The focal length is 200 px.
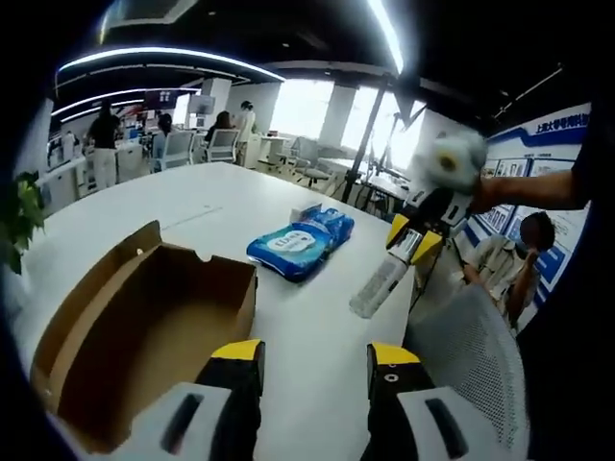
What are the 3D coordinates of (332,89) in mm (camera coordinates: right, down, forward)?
(342, -3499, 3402)

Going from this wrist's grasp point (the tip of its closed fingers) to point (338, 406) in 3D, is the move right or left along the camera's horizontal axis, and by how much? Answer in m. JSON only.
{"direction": "right", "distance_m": 0.030}

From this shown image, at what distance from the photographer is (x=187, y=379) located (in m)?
0.165

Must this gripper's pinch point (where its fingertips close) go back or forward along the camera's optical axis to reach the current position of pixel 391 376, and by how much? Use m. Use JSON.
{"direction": "back", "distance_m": 0.053}

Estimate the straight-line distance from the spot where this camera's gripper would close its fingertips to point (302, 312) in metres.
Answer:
0.195

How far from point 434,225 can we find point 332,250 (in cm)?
28.6

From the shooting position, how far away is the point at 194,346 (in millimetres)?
205

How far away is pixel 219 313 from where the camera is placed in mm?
261

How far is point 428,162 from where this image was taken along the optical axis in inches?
8.66

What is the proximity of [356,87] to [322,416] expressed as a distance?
15.905ft

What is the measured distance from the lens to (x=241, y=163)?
3.204m

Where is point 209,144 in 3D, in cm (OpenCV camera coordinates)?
(-151.3, -148.4, 228.2)

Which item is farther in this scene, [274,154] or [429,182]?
[274,154]

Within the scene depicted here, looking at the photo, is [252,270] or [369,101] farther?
[369,101]

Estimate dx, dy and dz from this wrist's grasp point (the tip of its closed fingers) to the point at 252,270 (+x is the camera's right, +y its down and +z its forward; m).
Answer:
(-0.076, -0.025, 0.115)

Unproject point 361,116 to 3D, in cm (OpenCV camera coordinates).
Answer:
(95.5, -279.8, 351.6)

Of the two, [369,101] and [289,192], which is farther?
[369,101]

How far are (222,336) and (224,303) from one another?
0.053 meters

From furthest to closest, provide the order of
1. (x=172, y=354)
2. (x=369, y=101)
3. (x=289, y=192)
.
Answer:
(x=369, y=101)
(x=289, y=192)
(x=172, y=354)

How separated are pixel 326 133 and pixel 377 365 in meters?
4.567

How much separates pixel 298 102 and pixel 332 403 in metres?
5.018

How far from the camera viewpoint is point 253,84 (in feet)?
12.121

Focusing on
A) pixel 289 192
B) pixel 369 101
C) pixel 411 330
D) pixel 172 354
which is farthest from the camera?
pixel 369 101

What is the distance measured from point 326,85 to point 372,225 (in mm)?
4430

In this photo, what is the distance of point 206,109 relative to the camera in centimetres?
246.4

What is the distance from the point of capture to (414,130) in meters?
3.280

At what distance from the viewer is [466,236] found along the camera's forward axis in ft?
8.716
